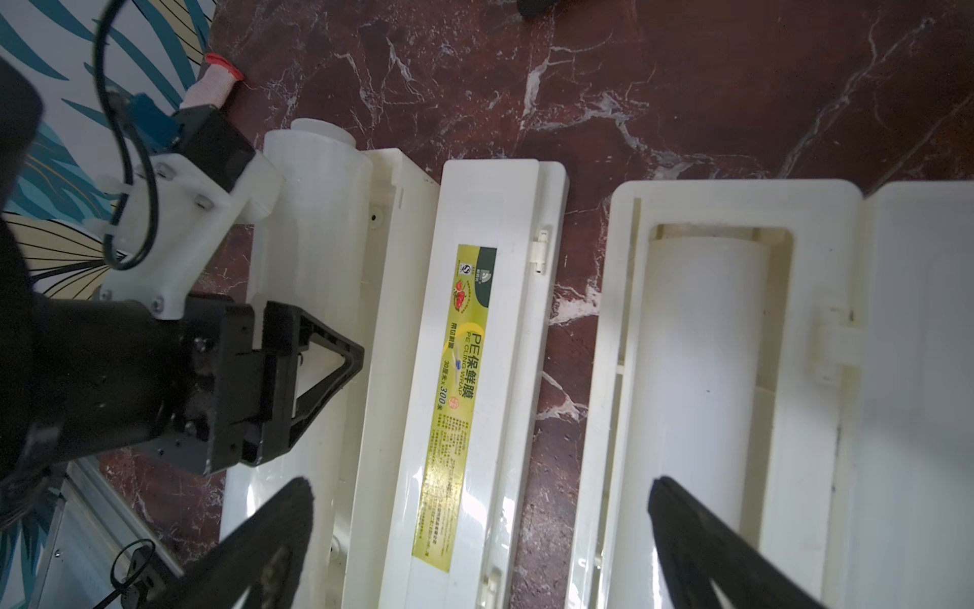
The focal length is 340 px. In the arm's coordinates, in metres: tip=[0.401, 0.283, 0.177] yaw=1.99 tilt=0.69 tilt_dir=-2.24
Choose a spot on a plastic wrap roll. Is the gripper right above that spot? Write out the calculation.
Plastic wrap roll: pixel (701, 313)
Where the gripper would land: (561, 408)
Error right in the image ≈ 0.074 m
Error up in the image ≈ 0.053 m
Image right, in the arm's axes = (cos(yaw), sin(yaw)) = (cos(1.99), sin(1.99)) = (-0.407, 0.913)
Image up, in the arm's axes = (-sin(yaw), cos(yaw)) = (-0.913, -0.407)
Move = error right × image right + error up × image up = 0.074 × (-0.407, 0.913) + 0.053 × (-0.913, -0.407) = (-0.079, 0.046) m
Target = tip + move = (0.401, 0.283) + (-0.079, 0.046) = (0.322, 0.329) m
Length of the move = √((-0.079)² + 0.046²) = 0.091 m
Lined up (within 0.02 m)? 0.091 ≥ 0.02, so no
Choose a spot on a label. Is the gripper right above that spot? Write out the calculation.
Label: pixel (464, 339)
Where the gripper would land: (561, 408)
Error right in the image ≈ -0.061 m
Error up in the image ≈ 0.045 m
Image right, in the arm's axes = (cos(yaw), sin(yaw)) = (cos(1.99), sin(1.99)) = (-0.407, 0.913)
Image up, in the arm's axes = (-sin(yaw), cos(yaw)) = (-0.913, -0.407)
Move = error right × image right + error up × image up = -0.061 × (-0.407, 0.913) + 0.045 × (-0.913, -0.407) = (-0.016, -0.074) m
Target = tip + move = (0.401, 0.283) + (-0.016, -0.074) = (0.385, 0.209) m
Length of the move = √((-0.016)² + (-0.074)²) = 0.076 m
Lined up (within 0.02 m)? 0.076 ≥ 0.02, so no
